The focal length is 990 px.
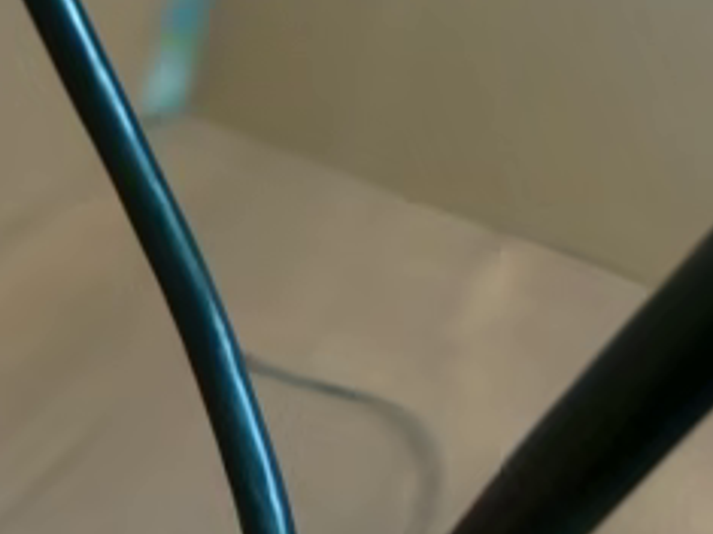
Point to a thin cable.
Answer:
(216, 392)

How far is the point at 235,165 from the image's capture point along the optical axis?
1.032 m

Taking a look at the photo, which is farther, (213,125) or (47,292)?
(213,125)

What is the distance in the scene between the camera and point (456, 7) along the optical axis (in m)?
0.975

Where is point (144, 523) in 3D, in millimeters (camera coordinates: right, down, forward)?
(-127, 153, 571)

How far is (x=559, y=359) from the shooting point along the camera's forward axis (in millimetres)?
869

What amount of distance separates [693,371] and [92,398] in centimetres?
63.4

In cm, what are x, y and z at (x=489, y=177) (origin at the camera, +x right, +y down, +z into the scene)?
(13.6, -9.0, 103.9)

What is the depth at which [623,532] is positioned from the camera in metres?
0.686

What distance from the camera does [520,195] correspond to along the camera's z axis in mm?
1039

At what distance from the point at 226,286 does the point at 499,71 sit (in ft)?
1.188

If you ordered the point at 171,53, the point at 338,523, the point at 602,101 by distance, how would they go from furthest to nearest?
the point at 171,53, the point at 602,101, the point at 338,523

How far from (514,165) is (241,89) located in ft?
0.981

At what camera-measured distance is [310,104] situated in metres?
1.057

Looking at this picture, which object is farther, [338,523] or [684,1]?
[684,1]

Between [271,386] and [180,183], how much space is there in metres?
0.310

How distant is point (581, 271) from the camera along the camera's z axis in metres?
1.034

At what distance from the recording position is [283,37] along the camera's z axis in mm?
1033
